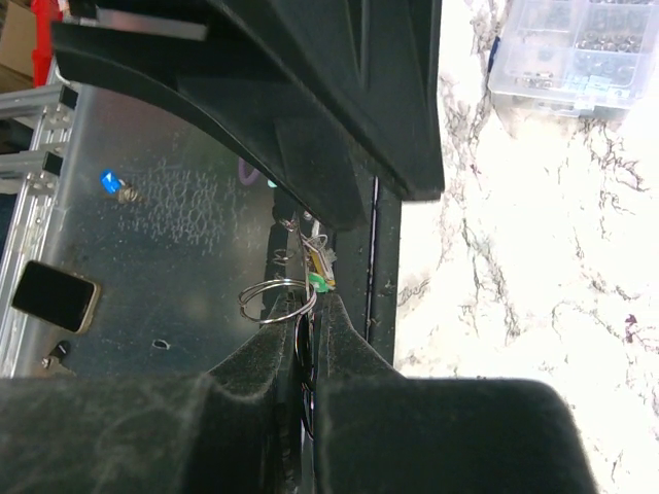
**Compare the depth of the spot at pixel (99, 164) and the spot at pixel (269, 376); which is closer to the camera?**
The spot at pixel (269, 376).

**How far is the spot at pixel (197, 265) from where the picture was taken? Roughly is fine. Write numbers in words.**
Five hundred twelve millimetres.

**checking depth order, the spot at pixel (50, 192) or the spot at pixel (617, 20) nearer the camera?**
The spot at pixel (617, 20).

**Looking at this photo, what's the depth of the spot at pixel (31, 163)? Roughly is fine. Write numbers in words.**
Six hundred nineteen millimetres.

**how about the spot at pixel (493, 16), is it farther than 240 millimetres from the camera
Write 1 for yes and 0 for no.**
1

